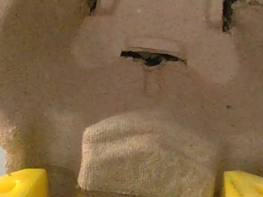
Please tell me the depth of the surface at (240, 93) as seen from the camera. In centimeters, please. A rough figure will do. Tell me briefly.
Looking through the camera, the surface at (240, 93) is about 11 cm away.
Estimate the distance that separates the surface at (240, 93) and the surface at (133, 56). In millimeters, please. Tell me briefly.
The straight-line distance between the surface at (240, 93) and the surface at (133, 56) is 36 mm.
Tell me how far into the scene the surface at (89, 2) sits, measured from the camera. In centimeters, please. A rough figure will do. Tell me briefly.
The distance between the lens and the surface at (89, 2) is 12 cm.
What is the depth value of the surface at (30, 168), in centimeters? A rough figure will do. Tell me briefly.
From the viewpoint of this photo, the surface at (30, 168) is 9 cm away.
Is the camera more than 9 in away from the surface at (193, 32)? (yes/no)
No.
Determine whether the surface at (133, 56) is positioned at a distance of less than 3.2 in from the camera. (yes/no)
No.
